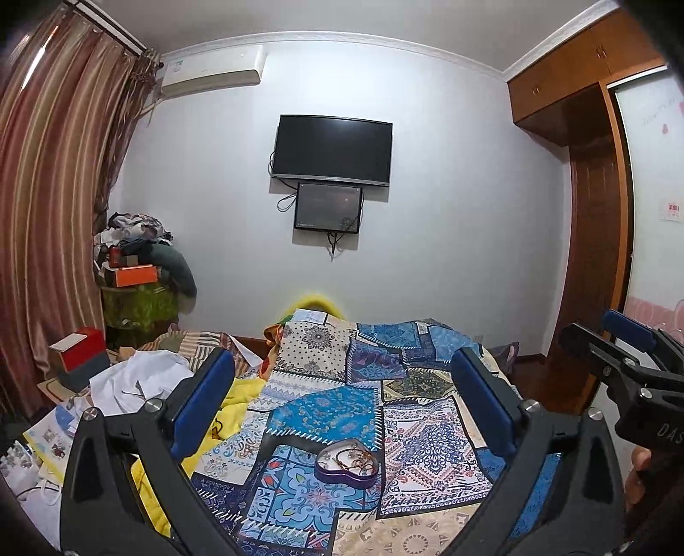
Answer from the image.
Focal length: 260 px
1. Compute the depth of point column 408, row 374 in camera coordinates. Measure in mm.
Its depth is about 712 mm.
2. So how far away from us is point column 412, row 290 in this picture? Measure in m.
1.75 m or so.
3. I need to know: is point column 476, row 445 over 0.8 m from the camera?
no
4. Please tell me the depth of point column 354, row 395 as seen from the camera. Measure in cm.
It's about 61 cm away.
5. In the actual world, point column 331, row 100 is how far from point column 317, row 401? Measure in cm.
I get 177 cm.
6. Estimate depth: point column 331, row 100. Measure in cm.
151 cm, roughly.
